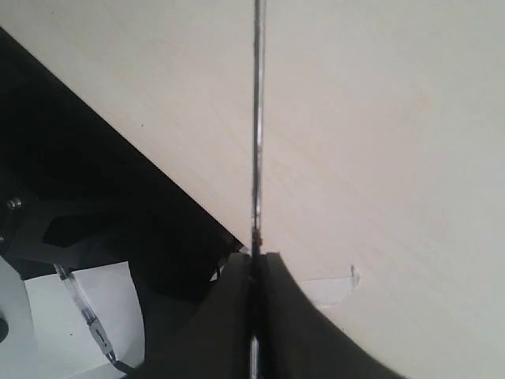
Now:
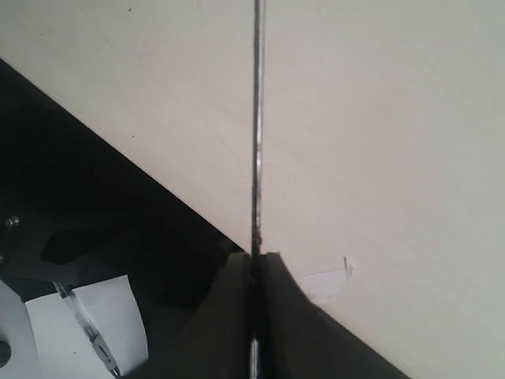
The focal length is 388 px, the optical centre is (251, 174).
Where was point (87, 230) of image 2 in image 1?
[89, 215]
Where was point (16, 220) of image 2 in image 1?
[19, 203]
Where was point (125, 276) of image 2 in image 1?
[126, 263]
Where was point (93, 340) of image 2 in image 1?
[90, 323]
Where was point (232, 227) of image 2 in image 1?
[237, 224]
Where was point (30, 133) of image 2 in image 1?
[37, 114]
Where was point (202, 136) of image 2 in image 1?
[212, 129]
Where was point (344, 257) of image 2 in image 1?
[351, 266]
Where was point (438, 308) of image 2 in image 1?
[443, 322]
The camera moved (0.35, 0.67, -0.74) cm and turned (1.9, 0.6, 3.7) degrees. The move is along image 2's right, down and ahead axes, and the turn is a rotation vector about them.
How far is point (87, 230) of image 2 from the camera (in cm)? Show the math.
In image 1: (89, 215)
Lens distortion: small
With the camera's turn undone = (89, 215) rotated by (-1.9, -0.6, -3.7) degrees = (87, 239)
Parallax in y = 239 - 230 = 9 px, too small to triangulate
Depth by eye ~ 35.4 cm
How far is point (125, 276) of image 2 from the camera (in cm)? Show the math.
In image 1: (126, 263)
Lens distortion: small
With the camera's turn undone = (126, 263) rotated by (-1.9, -0.6, -3.7) degrees = (127, 285)
Parallax in y = 285 - 276 = 9 px, too small to triangulate
Depth by eye ~ 40.0 cm
